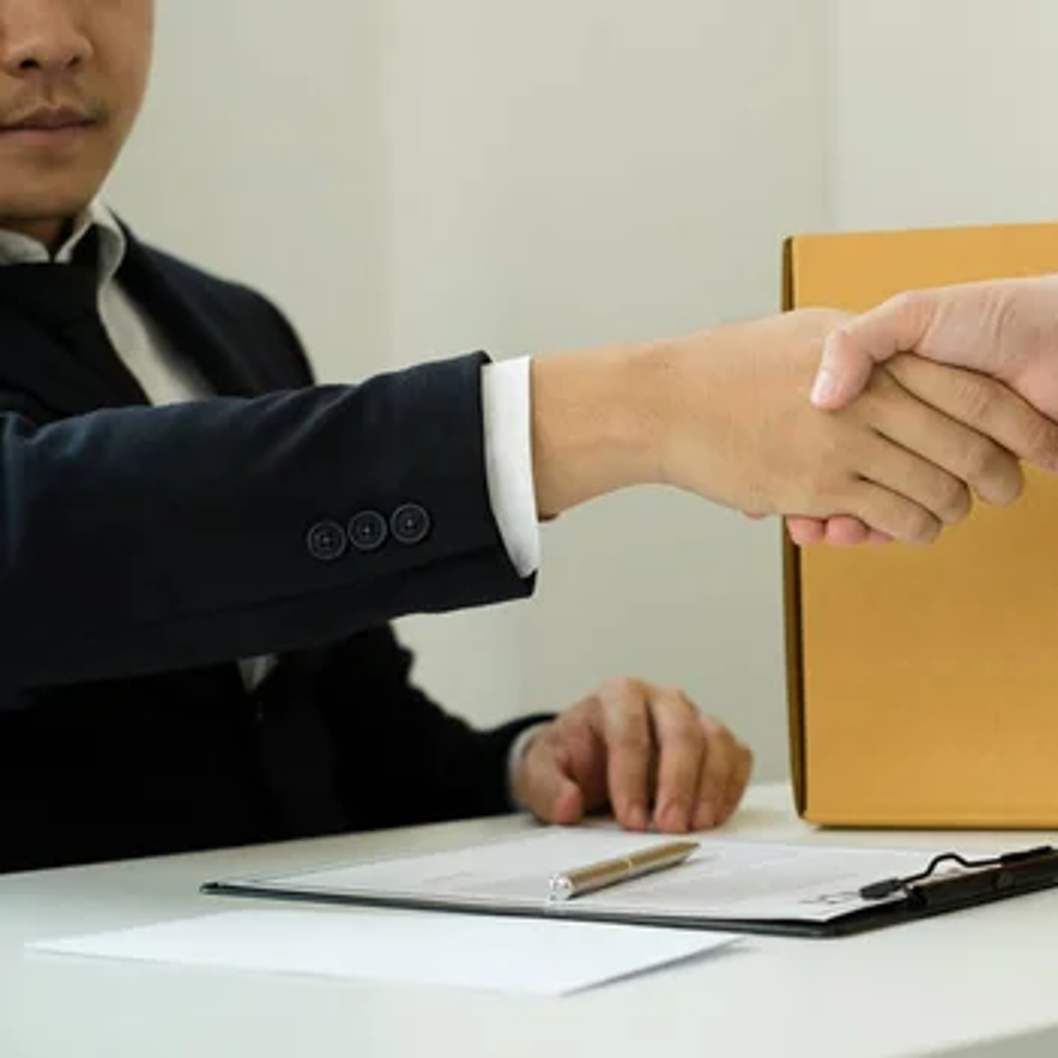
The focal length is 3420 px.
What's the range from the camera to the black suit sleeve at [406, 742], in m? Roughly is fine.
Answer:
It's roughly 1.7 metres from the lens.
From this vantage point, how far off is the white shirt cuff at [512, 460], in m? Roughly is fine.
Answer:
Approximately 1.3 metres.
